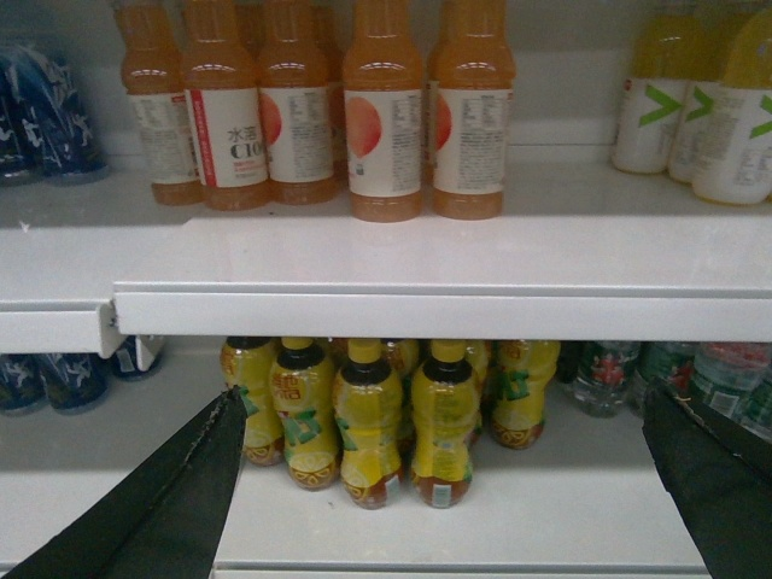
Q: Gripper needs to face the bottle at (x=381, y=63). What's the shift across and up/down?
A: Left: 16mm and up: 39mm.
